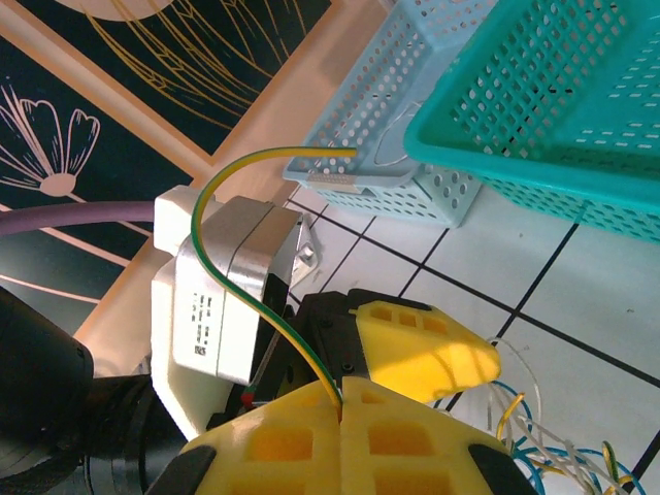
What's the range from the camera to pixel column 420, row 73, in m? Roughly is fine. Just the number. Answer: 0.54
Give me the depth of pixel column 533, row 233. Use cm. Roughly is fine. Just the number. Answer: 30
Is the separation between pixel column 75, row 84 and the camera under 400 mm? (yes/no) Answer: No.
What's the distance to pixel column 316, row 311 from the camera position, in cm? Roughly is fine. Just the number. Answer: 18
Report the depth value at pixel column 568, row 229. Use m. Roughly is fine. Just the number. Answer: 0.29
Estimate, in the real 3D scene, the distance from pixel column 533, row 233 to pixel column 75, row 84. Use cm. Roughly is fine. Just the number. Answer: 56
